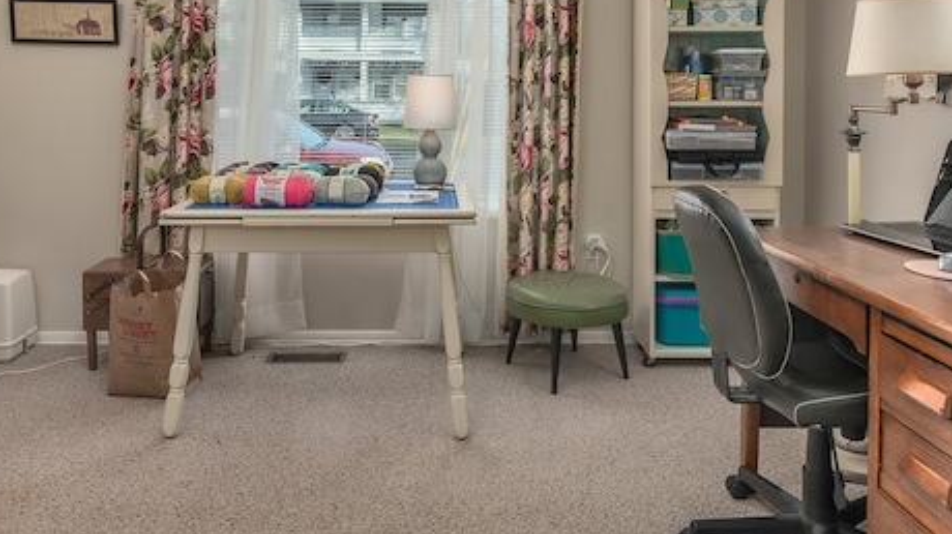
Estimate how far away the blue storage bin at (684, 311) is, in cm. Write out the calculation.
Endpoints: (681, 282), (681, 347)
Actual size ≈ 28.9 cm
Size in the image = 347 − 282 = 65 px
Focal length ≈ 810 px
Depth = focal length × actual size / size in the image = 810 × 28.9 / 65 = 360.1 cm
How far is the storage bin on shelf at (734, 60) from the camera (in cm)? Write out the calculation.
Endpoints: (710, 60), (766, 60)
Actual size ≈ 25.2 cm
Size in the image = 766 − 710 = 56 px
Depth = focal length × actual size / size in the image = 810 × 25.2 / 56 = 364.5 cm
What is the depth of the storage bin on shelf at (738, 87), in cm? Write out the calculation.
Endpoints: (713, 88), (763, 86)
Actual size ≈ 22.5 cm
Size in the image = √((763 − 713)² + (88 − 86)²) = 50 px
Depth = focal length × actual size / size in the image = 810 × 22.5 / 50 = 364.5 cm
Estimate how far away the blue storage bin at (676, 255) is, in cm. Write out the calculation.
Endpoints: (674, 230), (674, 275)
Actual size ≈ 19.8 cm
Size in the image = 275 − 230 = 45 px
Depth = focal length × actual size / size in the image = 810 × 19.8 / 45 = 356.4 cm
